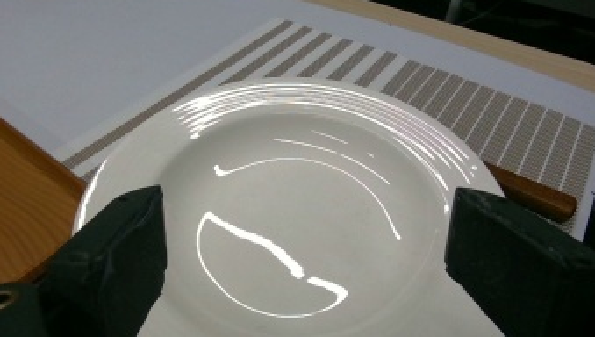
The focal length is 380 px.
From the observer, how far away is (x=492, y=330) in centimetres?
14.5

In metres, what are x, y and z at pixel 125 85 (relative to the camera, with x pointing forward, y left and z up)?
(0.315, 0.145, 0.070)

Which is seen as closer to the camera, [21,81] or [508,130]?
[508,130]

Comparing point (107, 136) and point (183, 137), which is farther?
point (107, 136)

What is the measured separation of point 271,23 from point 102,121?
203 millimetres

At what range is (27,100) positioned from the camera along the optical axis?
0.970ft

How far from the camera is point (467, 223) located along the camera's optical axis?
0.08 meters

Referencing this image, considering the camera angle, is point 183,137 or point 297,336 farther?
point 183,137

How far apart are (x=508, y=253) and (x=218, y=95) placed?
20.9 cm

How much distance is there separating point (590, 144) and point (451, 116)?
0.309 ft

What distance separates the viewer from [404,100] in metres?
0.31

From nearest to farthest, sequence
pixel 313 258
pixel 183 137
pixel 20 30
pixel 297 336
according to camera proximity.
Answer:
pixel 297 336
pixel 313 258
pixel 183 137
pixel 20 30

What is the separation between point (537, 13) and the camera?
4.494 ft

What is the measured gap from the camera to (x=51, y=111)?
287 millimetres

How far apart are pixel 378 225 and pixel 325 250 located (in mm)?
33

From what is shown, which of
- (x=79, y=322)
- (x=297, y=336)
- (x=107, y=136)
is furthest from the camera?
(x=107, y=136)

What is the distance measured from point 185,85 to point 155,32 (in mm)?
106

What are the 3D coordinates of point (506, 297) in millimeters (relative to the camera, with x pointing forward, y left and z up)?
(70, -37, -23)

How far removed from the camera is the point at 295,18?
40.7cm

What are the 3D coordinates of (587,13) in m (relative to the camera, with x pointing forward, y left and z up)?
(1.262, -0.897, 0.482)

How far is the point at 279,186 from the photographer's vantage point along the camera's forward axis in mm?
229

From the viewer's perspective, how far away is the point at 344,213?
0.22 metres

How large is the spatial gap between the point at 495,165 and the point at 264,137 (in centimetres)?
14.6
